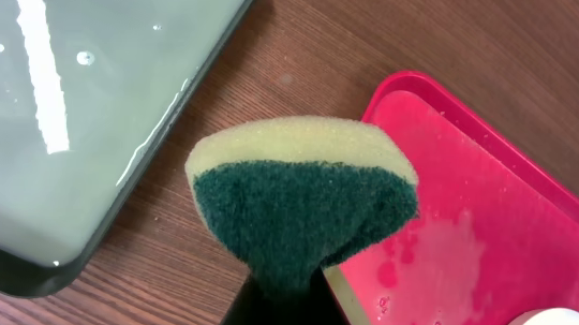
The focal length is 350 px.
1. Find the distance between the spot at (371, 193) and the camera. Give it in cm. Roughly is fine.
8 centimeters
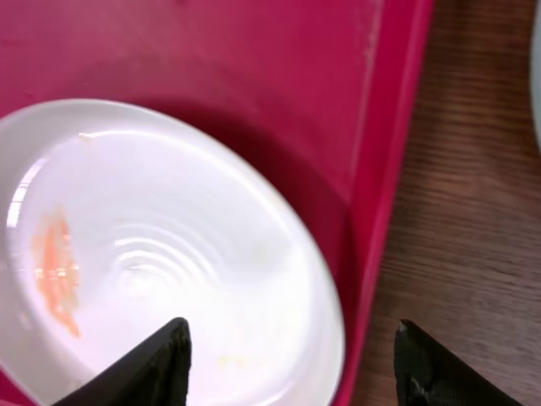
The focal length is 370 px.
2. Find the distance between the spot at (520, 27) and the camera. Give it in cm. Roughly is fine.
11 centimeters
